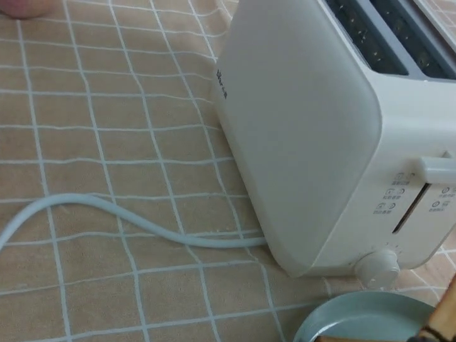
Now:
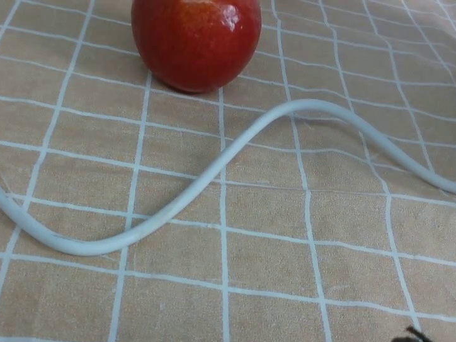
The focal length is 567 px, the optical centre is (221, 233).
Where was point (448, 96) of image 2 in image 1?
[196, 137]
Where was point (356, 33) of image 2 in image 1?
[112, 76]
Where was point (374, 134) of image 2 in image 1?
[122, 210]
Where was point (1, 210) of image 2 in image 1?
out of view
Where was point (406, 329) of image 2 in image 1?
out of view
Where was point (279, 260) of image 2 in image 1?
out of view
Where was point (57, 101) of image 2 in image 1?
out of view
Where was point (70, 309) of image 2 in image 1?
out of view
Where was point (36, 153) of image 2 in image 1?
out of view
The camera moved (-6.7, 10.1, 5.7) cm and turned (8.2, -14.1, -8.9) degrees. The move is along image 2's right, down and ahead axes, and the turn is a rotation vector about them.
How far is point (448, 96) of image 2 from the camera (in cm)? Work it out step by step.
Same point in image 1: (196, 137)
Lens distortion: small
Without the rotation = (196, 137) rotated by (-8.2, 14.1, 8.9) degrees = (345, 226)
Parallax in y = 226 − 96 = 130 px
Pixels from centre = 226 − 233 = -7 px
Depth = (focal length × move down − pixels from centre × move ahead) ÷ parallax = (567 × 10.1 − (-7) × 5.7) ÷ 130 = (5726.7 − (-39.9)) ÷ 130 = 5766.6 ÷ 130 = 44.4 cm
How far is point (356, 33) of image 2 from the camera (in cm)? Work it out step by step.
Same point in image 1: (112, 76)
Lens distortion: small
Without the rotation = (112, 76) rotated by (-8.2, 14.1, 8.9) degrees = (272, 158)
Parallax in y = 158 − 33 = 125 px
Pixels from centre = 158 − 233 = -75 px
Depth = (focal length × move down − pixels from centre × move ahead) ÷ parallax = (567 × 10.1 − (-75) × 5.7) ÷ 125 = (5726.7 − (-427.5)) ÷ 125 = 6154.2 ÷ 125 = 49.2 cm
